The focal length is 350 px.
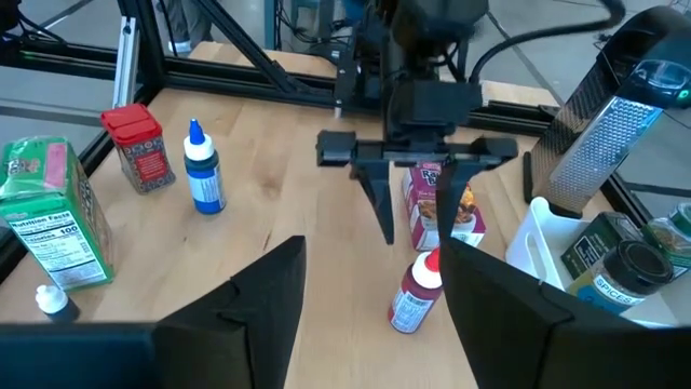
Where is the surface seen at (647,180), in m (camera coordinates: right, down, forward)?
(1.776, -0.068, 2.036)

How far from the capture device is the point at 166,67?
59.0cm

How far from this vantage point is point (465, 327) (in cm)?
8.9

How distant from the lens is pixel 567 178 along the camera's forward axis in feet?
1.48

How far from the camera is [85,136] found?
0.48 metres

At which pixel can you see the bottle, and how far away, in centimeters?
(416, 292), 29.1 centimeters

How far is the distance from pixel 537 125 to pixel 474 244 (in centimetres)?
33.7

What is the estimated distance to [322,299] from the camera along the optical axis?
355mm

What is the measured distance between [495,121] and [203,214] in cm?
49.6

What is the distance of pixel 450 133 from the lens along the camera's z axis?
1.003 feet

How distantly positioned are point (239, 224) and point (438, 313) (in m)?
0.24

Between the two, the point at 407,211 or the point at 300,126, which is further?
the point at 300,126

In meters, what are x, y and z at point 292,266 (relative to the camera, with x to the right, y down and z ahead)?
(-0.012, 0.018, 0.084)

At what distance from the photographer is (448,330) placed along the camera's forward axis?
34.8 cm

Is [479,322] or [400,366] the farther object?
[400,366]

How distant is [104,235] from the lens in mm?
341

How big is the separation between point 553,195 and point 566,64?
333.9cm

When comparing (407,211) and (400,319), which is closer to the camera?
(400,319)
